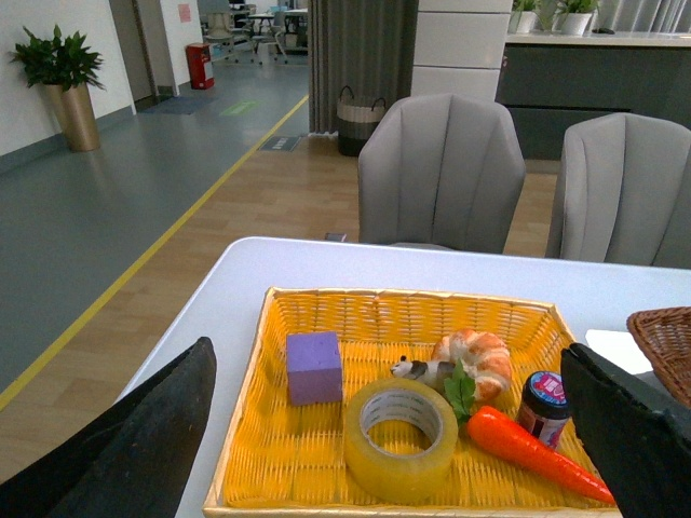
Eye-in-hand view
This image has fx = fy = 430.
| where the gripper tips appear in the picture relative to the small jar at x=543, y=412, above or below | above |
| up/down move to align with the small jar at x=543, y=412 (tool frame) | down: 25.8 cm |
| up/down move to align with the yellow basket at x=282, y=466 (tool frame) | down: 32.2 cm |
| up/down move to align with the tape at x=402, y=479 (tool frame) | down: 28.3 cm |
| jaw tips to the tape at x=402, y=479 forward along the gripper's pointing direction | 15.4 cm |
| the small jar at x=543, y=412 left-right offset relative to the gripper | right: 18.1 cm |
